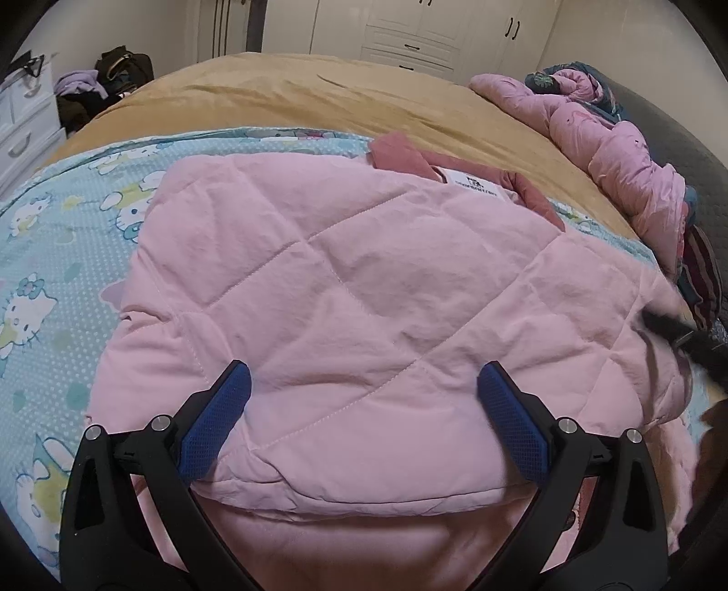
1. So how far away from us is the spot at (x=354, y=530) in this picture in cm?
Roughly 8.1 centimetres.
2. is the spot at (x=453, y=416) more distant from the lens than the spot at (x=252, y=174)
Reply YES or NO.
NO.
3. The spot at (x=368, y=123) is it farther from camera than the spot at (x=536, y=318)? Reply YES or NO.
YES.
4. Give me the depth of the spot at (x=579, y=245). In cm, please.
Roughly 15.0 centimetres.
5. Tell me the distance between the camera and the spot at (x=488, y=269). In cm, please.
Roughly 11.9 centimetres.
